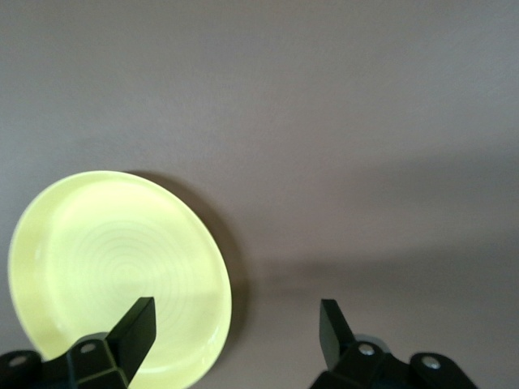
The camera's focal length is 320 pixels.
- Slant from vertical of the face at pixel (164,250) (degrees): 86°
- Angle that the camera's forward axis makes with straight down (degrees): 13°
